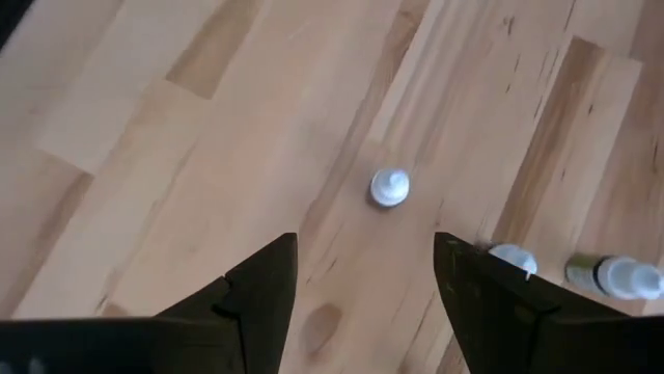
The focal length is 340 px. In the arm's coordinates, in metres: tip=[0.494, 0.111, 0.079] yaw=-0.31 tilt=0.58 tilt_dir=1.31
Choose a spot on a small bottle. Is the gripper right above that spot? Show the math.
Small bottle: at (626, 279)
Where the gripper would land: (362, 253)
Gap right in the picture ≈ 0.117 m
Gap up in the picture ≈ -0.012 m
Picture right, in the arm's axes = (cos(yaw), sin(yaw)) = (cos(-0.31), sin(-0.31)) = (0.952, -0.305)
Picture up, in the arm's axes = (-sin(yaw), cos(yaw)) = (0.305, 0.952)
Move = gap right * picture right + gap up * picture up = 0.117 * (0.952, -0.305) + (-0.012) * (0.305, 0.952) = (0.108, -0.047) m
Target = tip + move = (0.494, 0.111) + (0.108, -0.047) = (0.602, 0.064) m
Length of the move = sqrt(0.108^2 + (-0.047)^2) = 0.118 m
Lined up (within 0.02 m)? 0.118 >= 0.02, so no
